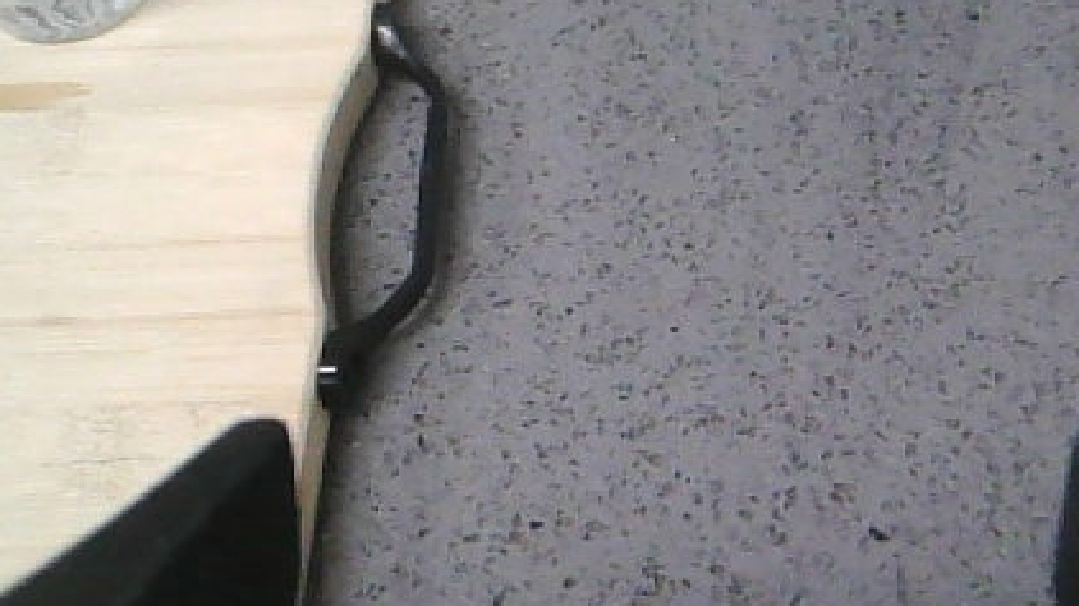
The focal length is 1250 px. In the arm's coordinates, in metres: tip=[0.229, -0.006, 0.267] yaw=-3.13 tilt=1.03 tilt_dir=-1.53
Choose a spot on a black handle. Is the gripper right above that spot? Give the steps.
Black handle: at (351, 341)
Where the gripper would land: below the picture
Offset right in the picture ≈ -0.084 m
Offset up in the picture ≈ 0.096 m
Picture right, in the arm's axes = (cos(yaw), sin(yaw)) = (cos(-3.13), sin(-3.13)) = (-1.000, -0.012)
Picture up, in the arm's axes = (-sin(yaw), cos(yaw)) = (0.012, -1.000)
Move = offset right * picture right + offset up * picture up = -0.084 * (-1.000, -0.012) + 0.096 * (0.012, -1.000) = (0.085, -0.095) m
Goal = tip + move = (0.229, -0.006) + (0.085, -0.095) = (0.314, -0.101) m
Length of the move = sqrt(0.085^2 + (-0.095)^2) = 0.127 m
Lined up (within 0.02 m)? 0.127 >= 0.02, so no
